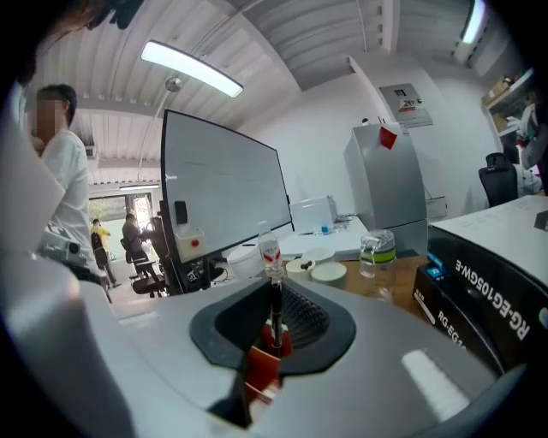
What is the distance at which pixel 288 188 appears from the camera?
195.3cm

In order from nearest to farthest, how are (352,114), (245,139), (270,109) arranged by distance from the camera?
(245,139) → (352,114) → (270,109)

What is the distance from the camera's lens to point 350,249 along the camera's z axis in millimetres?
517

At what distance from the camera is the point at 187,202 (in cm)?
61.0

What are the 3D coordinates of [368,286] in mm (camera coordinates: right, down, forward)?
(161, 120, 177)

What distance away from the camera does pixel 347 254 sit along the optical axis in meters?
0.519

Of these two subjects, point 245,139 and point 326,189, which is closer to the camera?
point 245,139

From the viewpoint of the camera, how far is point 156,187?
4066 mm

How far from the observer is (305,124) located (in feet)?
5.564

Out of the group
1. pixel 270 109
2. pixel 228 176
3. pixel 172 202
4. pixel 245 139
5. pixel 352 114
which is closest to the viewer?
pixel 172 202

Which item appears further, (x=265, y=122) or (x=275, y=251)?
(x=265, y=122)

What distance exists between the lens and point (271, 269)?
379 millimetres

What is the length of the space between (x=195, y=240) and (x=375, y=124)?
151.9 centimetres

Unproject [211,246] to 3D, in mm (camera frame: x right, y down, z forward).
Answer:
(-367, 175, 686)

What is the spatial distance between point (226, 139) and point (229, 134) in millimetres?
70

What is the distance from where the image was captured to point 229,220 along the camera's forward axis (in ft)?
2.706

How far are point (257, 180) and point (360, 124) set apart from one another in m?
1.572

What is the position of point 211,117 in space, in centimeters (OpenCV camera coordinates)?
(-132.4, -205.0, 212.5)

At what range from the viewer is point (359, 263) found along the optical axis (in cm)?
41.4

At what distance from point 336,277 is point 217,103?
2.981 meters

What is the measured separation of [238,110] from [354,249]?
2.965 m

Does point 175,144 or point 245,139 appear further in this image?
point 245,139

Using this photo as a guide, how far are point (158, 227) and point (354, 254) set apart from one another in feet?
4.891
